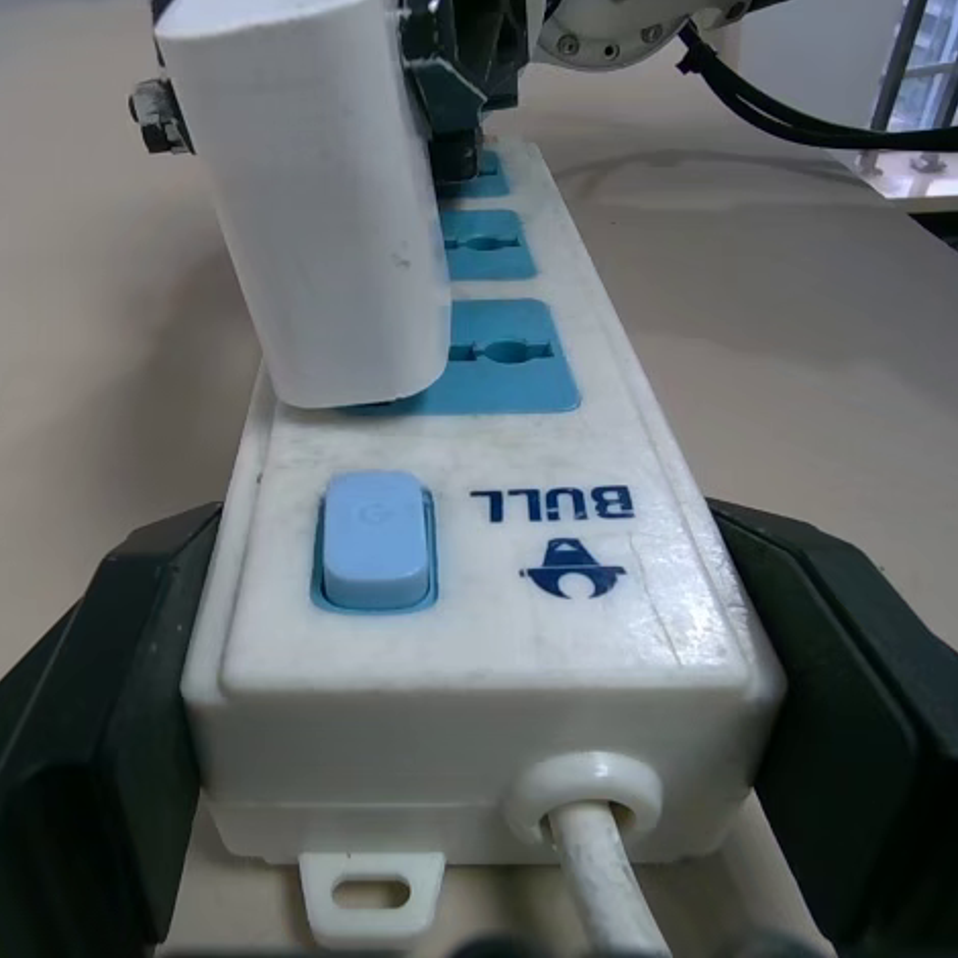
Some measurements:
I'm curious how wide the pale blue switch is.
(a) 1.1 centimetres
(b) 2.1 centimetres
(a)
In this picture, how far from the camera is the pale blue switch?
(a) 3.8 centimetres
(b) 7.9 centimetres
(b)
